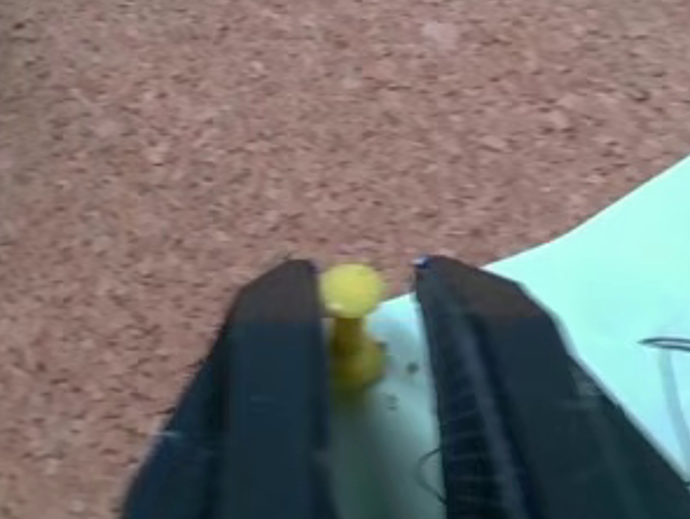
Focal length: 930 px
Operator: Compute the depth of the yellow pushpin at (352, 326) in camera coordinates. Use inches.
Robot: 3.8 inches
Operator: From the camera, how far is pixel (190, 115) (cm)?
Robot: 13.6 centimeters
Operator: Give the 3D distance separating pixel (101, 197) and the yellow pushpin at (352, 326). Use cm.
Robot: 4.8 centimeters
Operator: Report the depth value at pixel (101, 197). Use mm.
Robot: 127 millimeters
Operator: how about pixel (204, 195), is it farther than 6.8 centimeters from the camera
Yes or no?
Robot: yes
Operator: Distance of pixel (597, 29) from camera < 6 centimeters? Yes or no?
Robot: no
